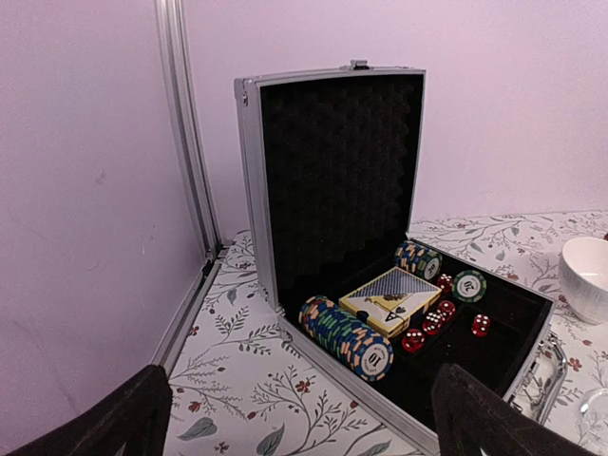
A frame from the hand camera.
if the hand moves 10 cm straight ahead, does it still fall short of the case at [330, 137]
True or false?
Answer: True.
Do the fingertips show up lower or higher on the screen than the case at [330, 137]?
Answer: In the picture, the fingertips appear lower than the case at [330, 137].
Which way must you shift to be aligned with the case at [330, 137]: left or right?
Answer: The case at [330, 137]? right.
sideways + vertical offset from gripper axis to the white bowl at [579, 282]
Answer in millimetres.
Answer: Go 272 mm right and 65 mm down.
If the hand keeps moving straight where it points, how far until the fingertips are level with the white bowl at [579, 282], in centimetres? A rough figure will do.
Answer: Around 12 cm to go.
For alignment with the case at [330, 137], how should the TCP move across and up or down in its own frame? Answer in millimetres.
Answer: It's 23 mm right and 40 mm up in the gripper's frame.
